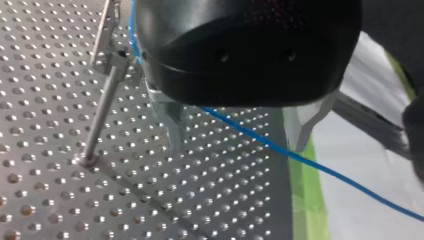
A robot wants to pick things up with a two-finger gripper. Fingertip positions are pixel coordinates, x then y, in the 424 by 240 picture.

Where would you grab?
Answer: [[337, 196], [347, 172]]

